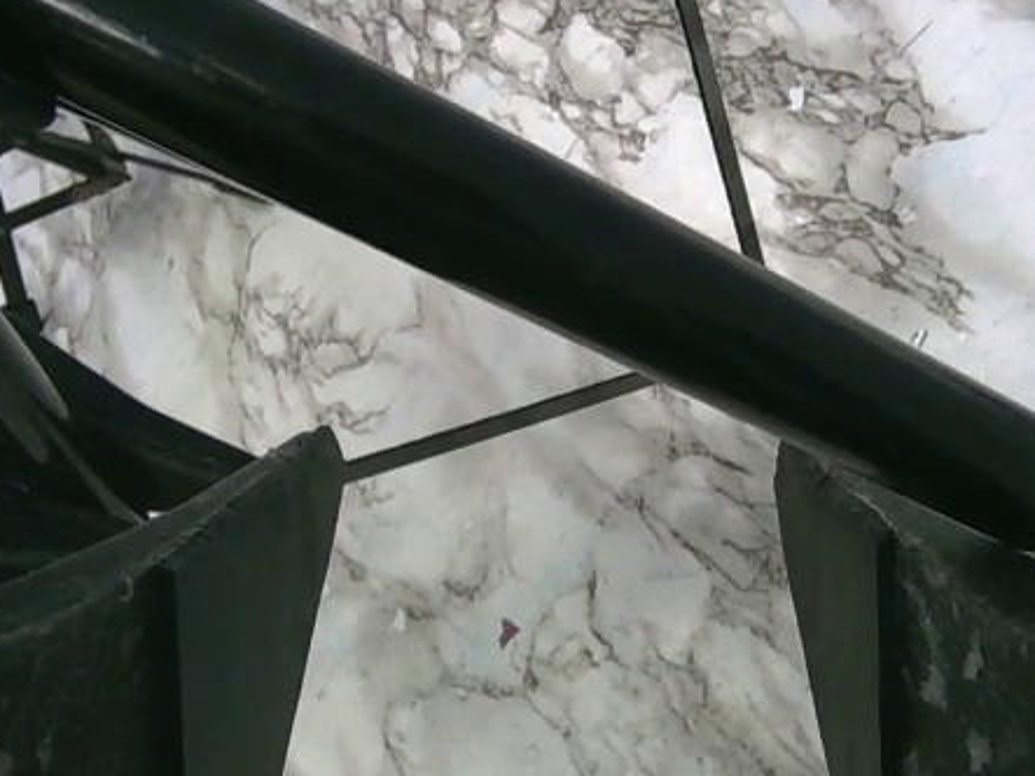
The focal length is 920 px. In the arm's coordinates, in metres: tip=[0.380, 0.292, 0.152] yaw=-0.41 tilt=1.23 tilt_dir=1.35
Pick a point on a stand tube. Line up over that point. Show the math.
Stand tube: at (536, 234)
Spot straight below the gripper: (793, 530)
Offset right in the picture ≈ 0.025 m (measured parallel to the ground, though from here the point appears left of the landing spot)
Offset up in the picture ≈ 0.014 m
Picture right, in the arm's axes = (cos(yaw), sin(yaw)) = (cos(-0.41), sin(-0.41)) = (0.917, -0.399)
Picture up, in the arm's axes = (-sin(yaw), cos(yaw)) = (0.399, 0.917)
Move = offset right * picture right + offset up * picture up = 0.025 * (0.917, -0.399) + 0.014 * (0.399, 0.917) = (0.029, 0.003) m
Goal = tip + move = (0.380, 0.292) + (0.029, 0.003) = (0.409, 0.295) m
Distance to move = sqrt(0.029^2 + 0.003^2) = 0.029 m
Lined up already (within 0.02 m)? 0.029 >= 0.02, so no
